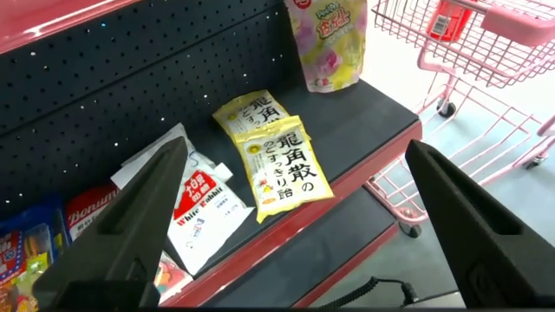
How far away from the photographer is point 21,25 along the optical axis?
0.423 ft

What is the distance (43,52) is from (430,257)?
41.55 inches

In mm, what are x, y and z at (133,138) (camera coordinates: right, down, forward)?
(-281, -48, 561)

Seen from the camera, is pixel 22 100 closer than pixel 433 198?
No

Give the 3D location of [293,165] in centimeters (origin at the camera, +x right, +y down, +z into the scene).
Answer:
(3.0, 0.6, 50.9)

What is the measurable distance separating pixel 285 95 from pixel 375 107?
0.20 meters

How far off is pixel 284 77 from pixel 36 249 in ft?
1.87

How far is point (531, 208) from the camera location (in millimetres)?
968

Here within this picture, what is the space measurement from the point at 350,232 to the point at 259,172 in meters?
0.47

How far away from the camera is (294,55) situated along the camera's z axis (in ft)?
2.06

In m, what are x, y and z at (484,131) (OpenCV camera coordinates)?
(0.812, -0.123, 1.117)

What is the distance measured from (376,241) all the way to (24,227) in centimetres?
82.1

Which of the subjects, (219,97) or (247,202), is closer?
(247,202)

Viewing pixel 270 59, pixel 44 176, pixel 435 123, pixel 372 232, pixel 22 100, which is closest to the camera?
pixel 22 100

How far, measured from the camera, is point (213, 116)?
627 millimetres

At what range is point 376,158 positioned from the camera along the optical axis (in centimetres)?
54.8

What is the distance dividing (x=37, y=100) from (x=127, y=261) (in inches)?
19.27

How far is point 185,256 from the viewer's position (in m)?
0.44

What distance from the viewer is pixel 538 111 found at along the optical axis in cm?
122.4

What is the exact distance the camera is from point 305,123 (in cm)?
59.7

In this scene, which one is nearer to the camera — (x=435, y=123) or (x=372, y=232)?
(x=372, y=232)

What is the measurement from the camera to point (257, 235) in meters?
0.47

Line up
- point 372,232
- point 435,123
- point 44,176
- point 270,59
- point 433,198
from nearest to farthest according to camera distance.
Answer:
1. point 433,198
2. point 44,176
3. point 270,59
4. point 372,232
5. point 435,123
